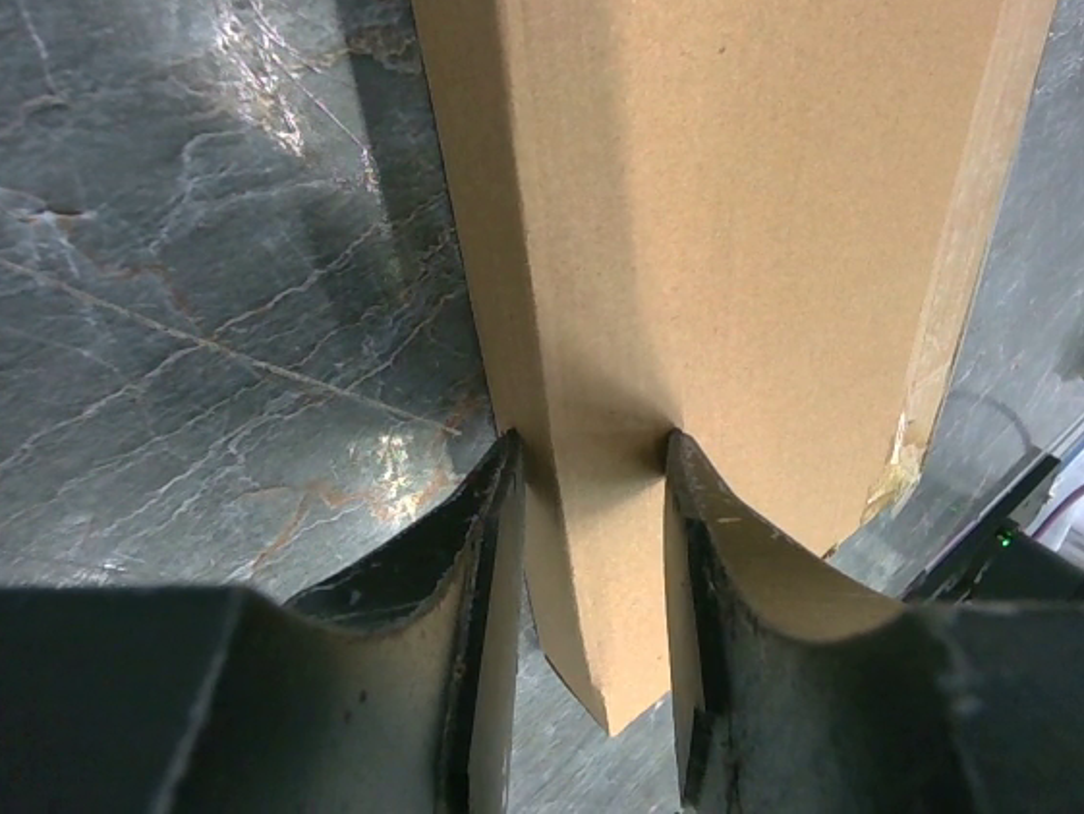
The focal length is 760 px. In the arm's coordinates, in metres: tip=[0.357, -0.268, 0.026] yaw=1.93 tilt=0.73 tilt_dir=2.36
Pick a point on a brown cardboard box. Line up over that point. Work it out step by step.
Brown cardboard box: at (729, 107)
Spot straight below the gripper: (593, 450)
Offset right in the picture: about 0.017 m
Offset up in the picture: about 0.067 m
Picture right, in the arm's axes = (cos(yaw), sin(yaw)) = (cos(1.93), sin(1.93)) = (-0.352, 0.936)
Picture up, in the arm's axes = (-sin(yaw), cos(yaw)) = (-0.936, -0.352)
Move = offset right * picture right + offset up * picture up = 0.017 * (-0.352, 0.936) + 0.067 * (-0.936, -0.352) = (-0.069, -0.008) m
New position = tip + move = (0.357, -0.268) + (-0.069, -0.008) = (0.288, -0.276) m
Length of the move = sqrt((-0.069)^2 + (-0.008)^2) = 0.069 m
Already lined up (within 0.02 m)? 0.069 >= 0.02, so no
